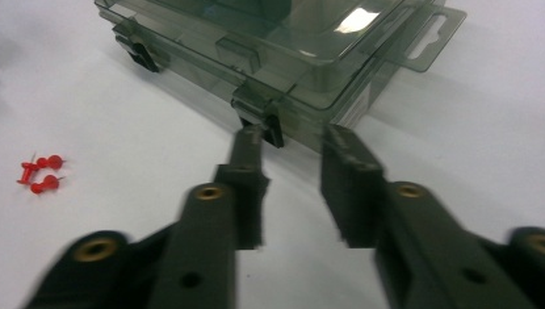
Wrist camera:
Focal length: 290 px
Q1. how far apart pixel (34, 90) and the pushpins @ (51, 183)
A1. about 4 inches

Q2. How far does the pushpins @ (51, 183) lie from the point of view of this shot?
A2. about 7 inches

Q3. How distant is pixel (114, 100) from pixel (95, 15)?
A3. about 5 inches

